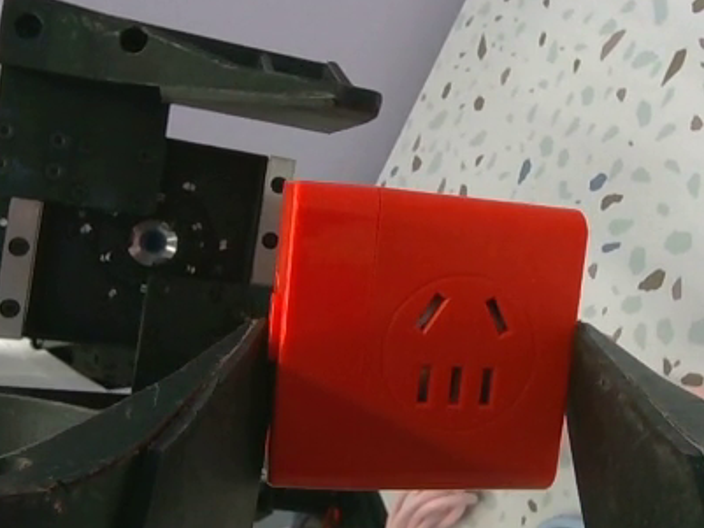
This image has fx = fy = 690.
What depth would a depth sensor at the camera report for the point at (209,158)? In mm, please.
238
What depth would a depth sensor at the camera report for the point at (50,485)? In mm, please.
66
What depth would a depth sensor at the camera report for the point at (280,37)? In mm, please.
756
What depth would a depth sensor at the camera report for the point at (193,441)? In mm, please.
99
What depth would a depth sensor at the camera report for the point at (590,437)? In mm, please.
118
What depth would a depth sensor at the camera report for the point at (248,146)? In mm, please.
802
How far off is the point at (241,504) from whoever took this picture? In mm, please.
122
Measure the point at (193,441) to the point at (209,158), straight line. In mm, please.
153
